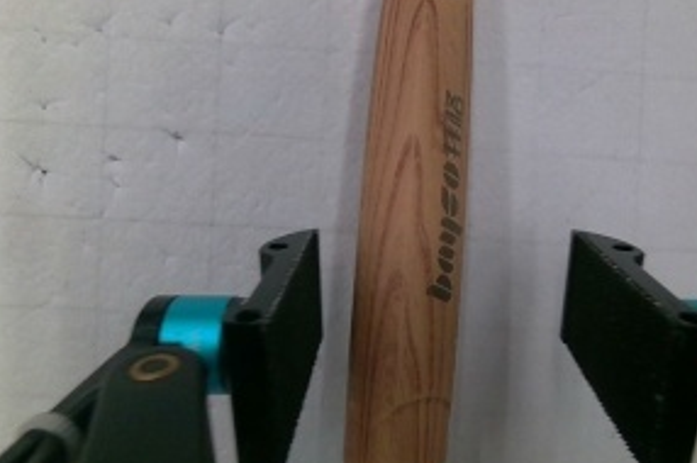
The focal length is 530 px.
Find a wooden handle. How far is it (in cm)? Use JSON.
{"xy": [415, 159], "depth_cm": 9.5}
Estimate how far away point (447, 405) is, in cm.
9.9
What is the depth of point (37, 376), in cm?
11.3
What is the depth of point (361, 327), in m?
0.096
